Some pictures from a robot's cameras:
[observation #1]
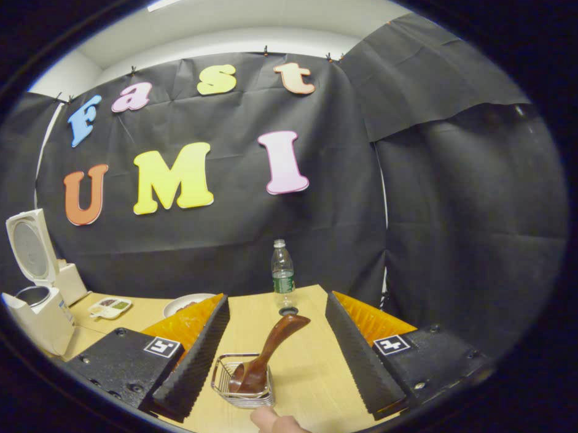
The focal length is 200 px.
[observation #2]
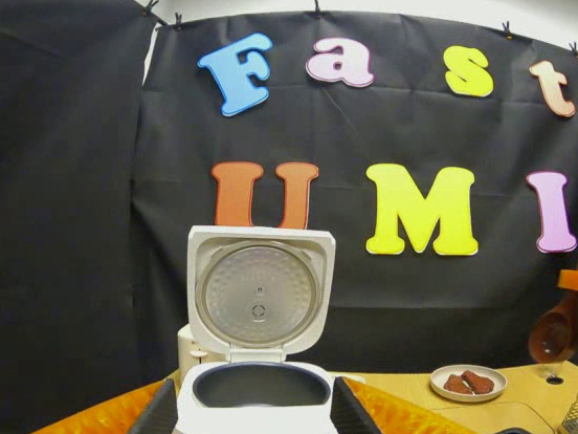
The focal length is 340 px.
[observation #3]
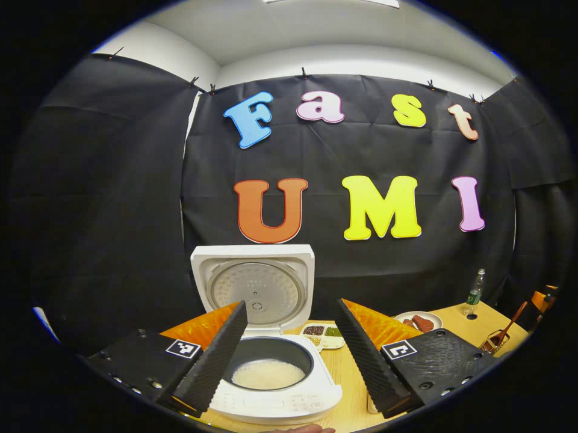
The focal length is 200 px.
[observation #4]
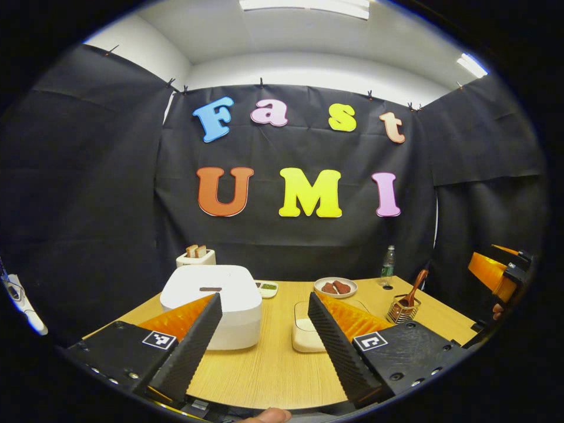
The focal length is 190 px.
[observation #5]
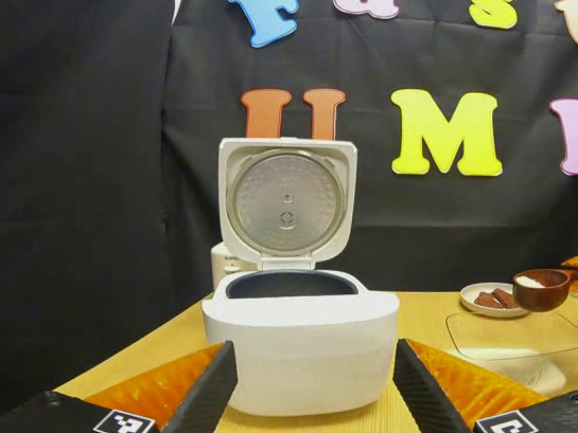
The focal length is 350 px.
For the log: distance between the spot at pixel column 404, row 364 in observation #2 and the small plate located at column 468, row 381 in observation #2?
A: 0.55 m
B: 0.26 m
B
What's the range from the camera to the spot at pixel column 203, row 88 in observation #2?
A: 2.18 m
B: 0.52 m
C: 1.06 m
C
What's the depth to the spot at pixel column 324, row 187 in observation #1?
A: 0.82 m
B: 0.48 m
A
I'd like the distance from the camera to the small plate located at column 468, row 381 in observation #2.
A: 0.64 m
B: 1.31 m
A
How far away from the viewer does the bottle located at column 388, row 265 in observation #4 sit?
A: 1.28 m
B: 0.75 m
B
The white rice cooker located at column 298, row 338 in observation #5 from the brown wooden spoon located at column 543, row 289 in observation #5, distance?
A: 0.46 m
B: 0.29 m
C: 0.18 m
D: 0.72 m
B
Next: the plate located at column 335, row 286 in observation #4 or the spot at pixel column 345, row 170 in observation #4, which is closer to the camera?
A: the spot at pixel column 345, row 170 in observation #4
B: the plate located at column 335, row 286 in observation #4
B
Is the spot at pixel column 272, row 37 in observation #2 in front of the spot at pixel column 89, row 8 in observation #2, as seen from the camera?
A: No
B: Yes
A
